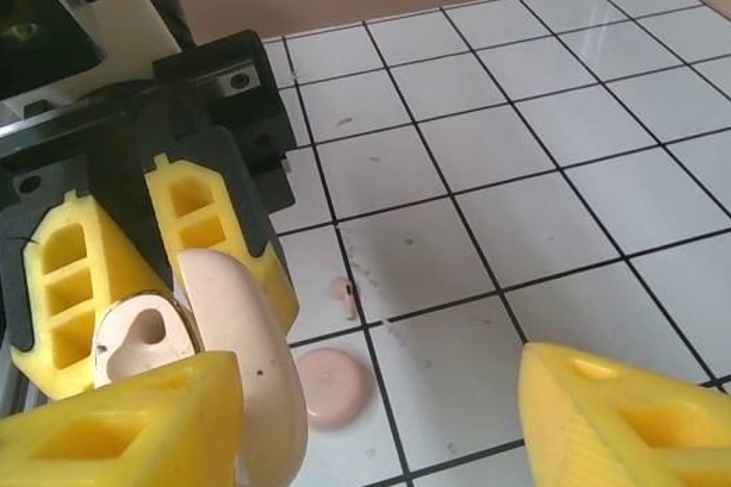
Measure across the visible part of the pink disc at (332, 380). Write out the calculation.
Real span: about 4.6 cm
Edges: (326, 348), (342, 425)
Apparent span = sqrt((342 - 326)^2 + (425 - 348)^2) = 79 px
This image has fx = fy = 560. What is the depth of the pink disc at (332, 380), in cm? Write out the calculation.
Depth = focal length * real span / apparent span = 560 * 4.6 / 79 = 32.6 cm
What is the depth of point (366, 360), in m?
0.367
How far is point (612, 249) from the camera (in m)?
0.416
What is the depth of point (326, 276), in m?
0.416
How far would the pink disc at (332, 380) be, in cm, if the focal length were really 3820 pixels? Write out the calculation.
Depth = focal length * real span / apparent span = 3820 * 4.6 / 79 = 222.4 cm
